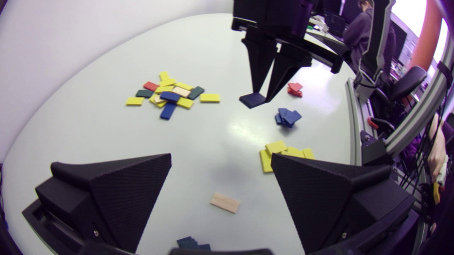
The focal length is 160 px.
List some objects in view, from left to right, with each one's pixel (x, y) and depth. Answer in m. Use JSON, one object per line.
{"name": "yellow block", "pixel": [131, 101], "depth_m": 0.328}
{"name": "red block", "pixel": [149, 85], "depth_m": 0.366}
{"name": "yellow block", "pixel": [159, 90], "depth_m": 0.352}
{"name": "yellow block", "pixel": [164, 75], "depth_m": 0.395}
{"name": "yellow block", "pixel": [169, 82], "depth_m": 0.377}
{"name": "yellow block", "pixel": [187, 103], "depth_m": 0.333}
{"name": "yellow block", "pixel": [209, 98], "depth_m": 0.346}
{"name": "beige wooden block", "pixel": [225, 202], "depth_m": 0.210}
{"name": "yellow block", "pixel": [266, 158], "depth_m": 0.259}
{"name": "yellow block", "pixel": [279, 146], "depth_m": 0.272}
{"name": "yellow block", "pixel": [308, 154], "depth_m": 0.266}

